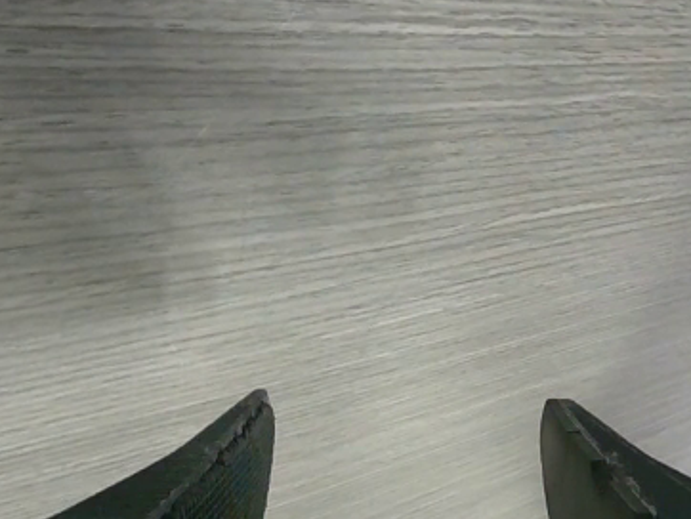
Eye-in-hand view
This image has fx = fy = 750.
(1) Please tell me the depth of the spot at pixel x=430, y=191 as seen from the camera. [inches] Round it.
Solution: about 7 inches
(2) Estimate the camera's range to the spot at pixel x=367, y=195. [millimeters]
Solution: about 168 millimeters
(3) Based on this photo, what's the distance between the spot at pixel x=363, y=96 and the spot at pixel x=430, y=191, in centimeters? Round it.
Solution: about 4 centimeters
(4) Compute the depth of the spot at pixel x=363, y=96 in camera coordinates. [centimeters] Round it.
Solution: about 15 centimeters
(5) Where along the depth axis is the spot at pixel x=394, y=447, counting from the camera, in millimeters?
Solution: about 248 millimeters
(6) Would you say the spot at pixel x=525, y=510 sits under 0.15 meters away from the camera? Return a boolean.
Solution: false
